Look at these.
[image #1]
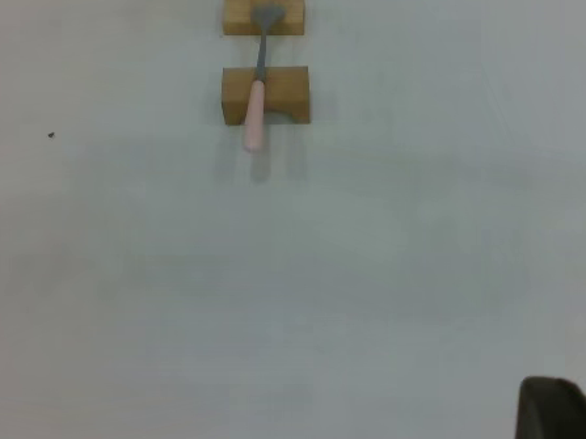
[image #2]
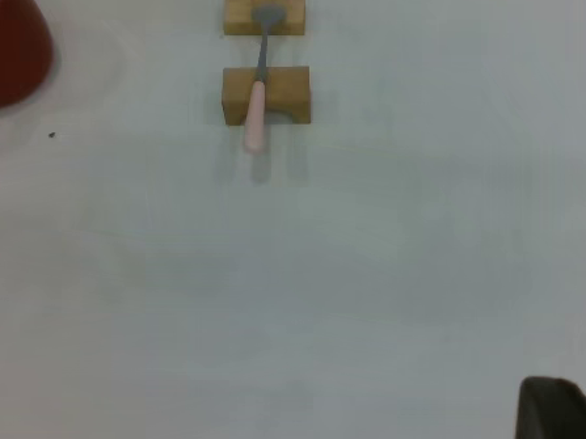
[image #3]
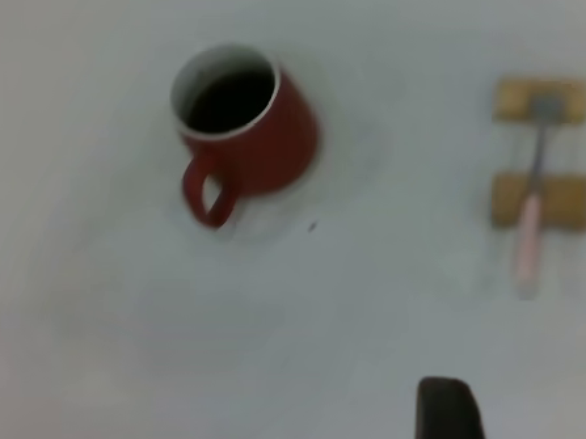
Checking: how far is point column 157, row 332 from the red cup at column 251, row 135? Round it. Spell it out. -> sixteen centimetres
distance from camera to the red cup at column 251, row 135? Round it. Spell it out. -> fifty-one centimetres
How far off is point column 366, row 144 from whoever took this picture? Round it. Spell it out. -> fifty-seven centimetres
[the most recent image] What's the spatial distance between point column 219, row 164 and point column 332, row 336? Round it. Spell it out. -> fourteen centimetres
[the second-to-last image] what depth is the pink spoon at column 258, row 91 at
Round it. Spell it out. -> fifty-three centimetres
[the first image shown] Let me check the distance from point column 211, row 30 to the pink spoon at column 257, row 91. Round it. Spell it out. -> eleven centimetres
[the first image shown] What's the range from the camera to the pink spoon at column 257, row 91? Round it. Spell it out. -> fifty-three centimetres
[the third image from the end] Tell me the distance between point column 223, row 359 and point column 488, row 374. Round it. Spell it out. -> sixteen centimetres
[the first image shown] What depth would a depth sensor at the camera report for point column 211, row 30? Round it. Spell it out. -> sixty-one centimetres
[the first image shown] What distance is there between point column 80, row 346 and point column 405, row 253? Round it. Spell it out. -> twenty-one centimetres
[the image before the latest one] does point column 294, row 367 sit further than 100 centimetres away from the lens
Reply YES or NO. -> NO
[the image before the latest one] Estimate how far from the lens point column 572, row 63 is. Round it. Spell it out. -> fifty-eight centimetres
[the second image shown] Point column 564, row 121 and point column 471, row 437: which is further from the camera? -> point column 564, row 121
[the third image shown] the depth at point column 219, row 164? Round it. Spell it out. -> fifty-three centimetres
